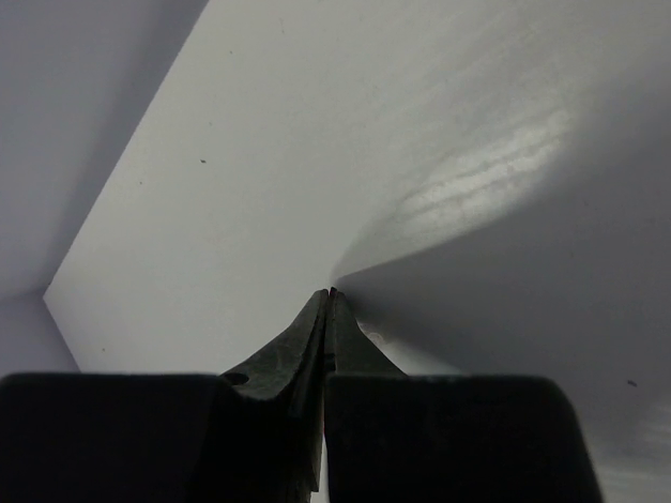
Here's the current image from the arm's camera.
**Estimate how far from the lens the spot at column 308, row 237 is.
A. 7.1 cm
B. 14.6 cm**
B

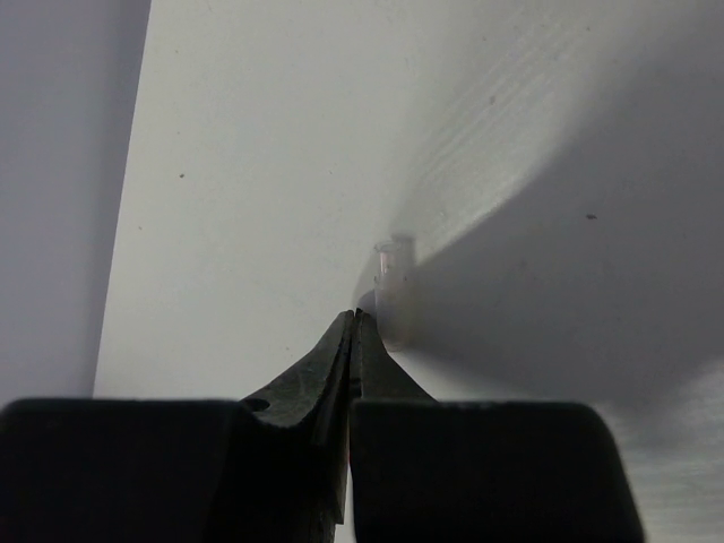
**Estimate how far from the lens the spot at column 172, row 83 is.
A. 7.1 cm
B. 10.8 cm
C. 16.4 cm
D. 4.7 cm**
C

